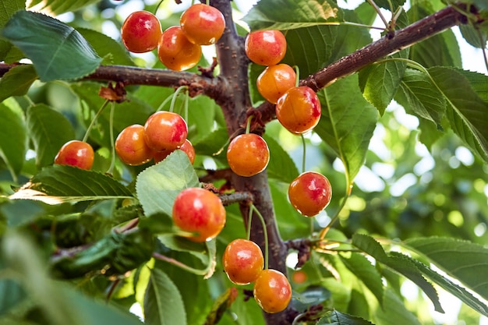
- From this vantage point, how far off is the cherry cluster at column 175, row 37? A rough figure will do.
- The cherry cluster at column 175, row 37 sits about 0.43m away.
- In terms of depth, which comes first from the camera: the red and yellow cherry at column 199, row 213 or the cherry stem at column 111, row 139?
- That's the red and yellow cherry.
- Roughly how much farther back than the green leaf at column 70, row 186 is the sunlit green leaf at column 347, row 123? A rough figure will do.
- Looks like 0.11m.
